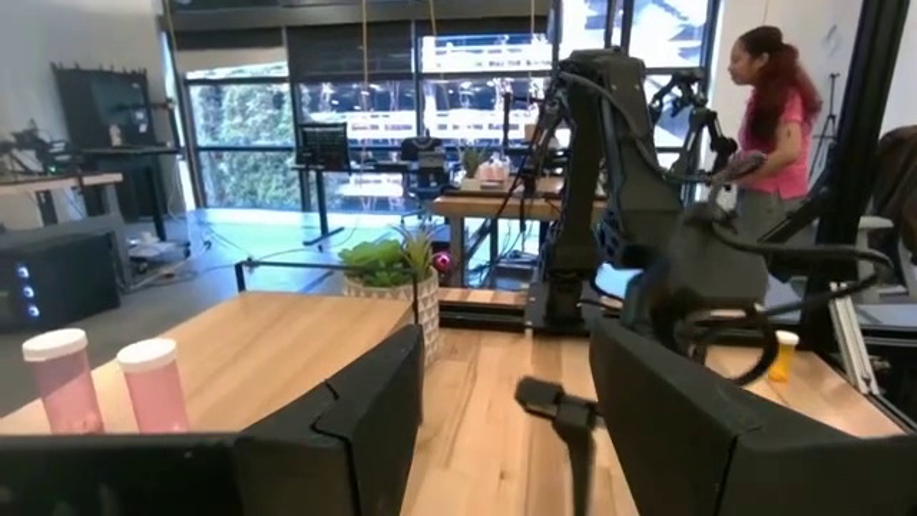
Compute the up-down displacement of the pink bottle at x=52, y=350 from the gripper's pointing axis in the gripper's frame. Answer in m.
down 0.074 meters
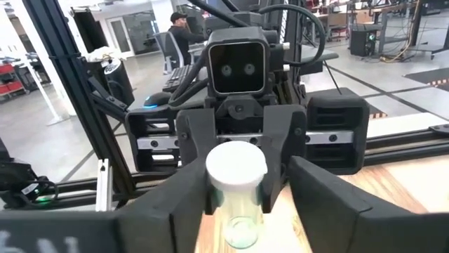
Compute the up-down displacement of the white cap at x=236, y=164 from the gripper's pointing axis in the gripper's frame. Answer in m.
up 0.006 meters
